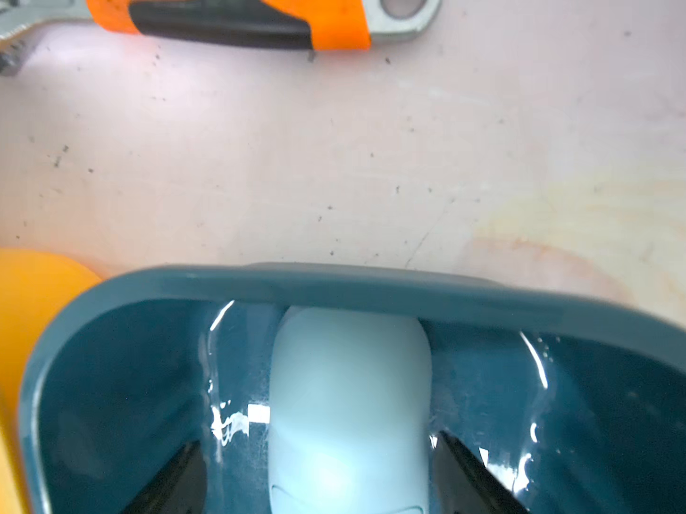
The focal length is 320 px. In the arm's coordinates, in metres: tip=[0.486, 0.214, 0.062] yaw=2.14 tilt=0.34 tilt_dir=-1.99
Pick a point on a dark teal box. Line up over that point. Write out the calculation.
Dark teal box: at (359, 289)
Where the gripper would land: (318, 458)
Gap right in the picture: about 0.013 m
Gap up in the picture: about 0.055 m
Picture right, in the arm's axes = (cos(yaw), sin(yaw)) = (cos(2.14), sin(2.14)) = (-0.539, 0.842)
Picture up, in the arm's axes = (-sin(yaw), cos(yaw)) = (-0.842, -0.539)
Move = gap right * picture right + gap up * picture up = 0.013 * (-0.539, 0.842) + 0.055 * (-0.842, -0.539) = (-0.053, -0.019) m
New position = tip + move = (0.486, 0.214) + (-0.053, -0.019) = (0.433, 0.195) m
Length of the move = sqrt((-0.053)^2 + (-0.019)^2) = 0.056 m
Lined up before the move (within 0.02 m)? 0.056 >= 0.02, so no
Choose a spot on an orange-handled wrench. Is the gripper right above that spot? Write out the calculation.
Orange-handled wrench: at (252, 19)
Where the gripper would land: (318, 458)
Gap right in the picture: about -0.025 m
Gap up in the picture: about 0.120 m
Picture right, in the arm's axes = (cos(yaw), sin(yaw)) = (cos(2.14), sin(2.14)) = (-0.539, 0.842)
Picture up, in the arm's axes = (-sin(yaw), cos(yaw)) = (-0.842, -0.539)
Move = gap right * picture right + gap up * picture up = -0.025 * (-0.539, 0.842) + 0.120 * (-0.842, -0.539) = (-0.088, -0.086) m
New position = tip + move = (0.486, 0.214) + (-0.088, -0.086) = (0.398, 0.128) m
Length of the move = sqrt((-0.088)^2 + (-0.086)^2) = 0.123 m
Lined up (within 0.02 m)? 0.123 >= 0.02, so no
